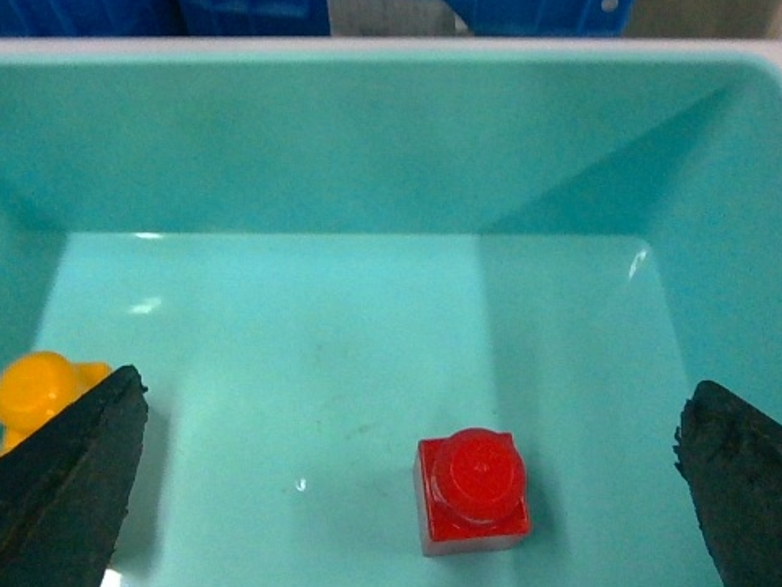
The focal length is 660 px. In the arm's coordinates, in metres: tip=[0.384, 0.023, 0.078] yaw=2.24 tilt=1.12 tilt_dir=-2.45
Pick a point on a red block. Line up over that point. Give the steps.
Red block: pixel (473, 491)
Going straight down, the gripper lands at: (398, 555)
Offset right in the picture ≈ 0.021 m
Offset up in the picture ≈ 0.007 m
Picture right, in the arm's axes = (cos(yaw), sin(yaw)) = (cos(2.24), sin(2.24)) = (-0.620, 0.784)
Picture up, in the arm's axes = (-sin(yaw), cos(yaw)) = (-0.784, -0.620)
Move = offset right · picture right + offset up · picture up = 0.021 · (-0.620, 0.784) + 0.007 · (-0.784, -0.620) = (-0.019, 0.012) m
Goal = tip + move = (0.384, 0.023) + (-0.019, 0.012) = (0.365, 0.035) m
Length of the move = √((-0.019)² + 0.012²) = 0.022 m
Lined up before moving (within 0.02 m)? 0.022 ≥ 0.02, so no
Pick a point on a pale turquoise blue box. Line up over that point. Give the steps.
Pale turquoise blue box: pixel (312, 150)
Going straight down, the gripper lands at: (398, 555)
Offset right in the picture ≈ -0.030 m
Offset up in the picture ≈ 0.132 m
Picture right, in the arm's axes = (cos(yaw), sin(yaw)) = (cos(2.24), sin(2.24)) = (-0.620, 0.784)
Picture up, in the arm's axes = (-sin(yaw), cos(yaw)) = (-0.784, -0.620)
Move = offset right · picture right + offset up · picture up = -0.030 · (-0.620, 0.784) + 0.132 · (-0.784, -0.620) = (-0.085, -0.105) m
Goal = tip + move = (0.384, 0.023) + (-0.085, -0.105) = (0.299, -0.082) m
Length of the move = √((-0.085)² + (-0.105)²) = 0.135 m
Lined up before moving (within 0.02 m)? 0.135 ≥ 0.02, so no
